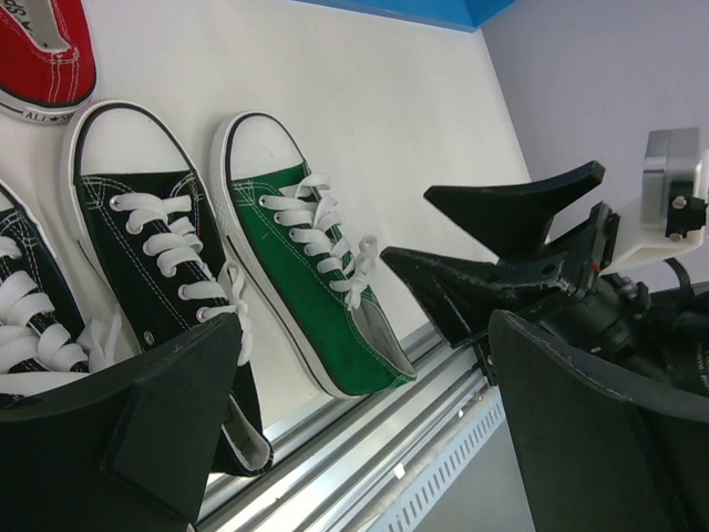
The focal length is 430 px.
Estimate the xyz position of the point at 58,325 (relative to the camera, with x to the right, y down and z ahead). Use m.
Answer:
(-0.142, 0.028, 0.202)

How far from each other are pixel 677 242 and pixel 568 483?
0.586 feet

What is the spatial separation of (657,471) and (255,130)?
1.091ft

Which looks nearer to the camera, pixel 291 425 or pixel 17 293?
pixel 17 293

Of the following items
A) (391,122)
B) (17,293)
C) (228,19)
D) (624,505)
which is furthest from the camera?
(391,122)

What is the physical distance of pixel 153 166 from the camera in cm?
27.6

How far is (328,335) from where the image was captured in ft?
1.155

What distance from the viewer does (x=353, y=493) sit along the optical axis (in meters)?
0.381

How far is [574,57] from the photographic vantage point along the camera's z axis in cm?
73.0

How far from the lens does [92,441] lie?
71 mm

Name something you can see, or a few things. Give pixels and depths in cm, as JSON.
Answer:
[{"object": "black shoe", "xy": [165, 266], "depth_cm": 24.6}, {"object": "green shoe", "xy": [316, 277], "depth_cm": 34.1}]

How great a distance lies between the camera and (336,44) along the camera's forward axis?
1.590ft

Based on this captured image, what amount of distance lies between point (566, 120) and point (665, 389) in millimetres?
804

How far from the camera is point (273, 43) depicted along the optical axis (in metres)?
0.420

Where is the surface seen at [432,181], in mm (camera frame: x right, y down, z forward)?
(94, -111, 564)

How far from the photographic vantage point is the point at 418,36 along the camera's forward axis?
24.00 inches

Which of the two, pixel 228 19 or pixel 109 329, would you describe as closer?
pixel 109 329

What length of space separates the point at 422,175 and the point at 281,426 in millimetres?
347
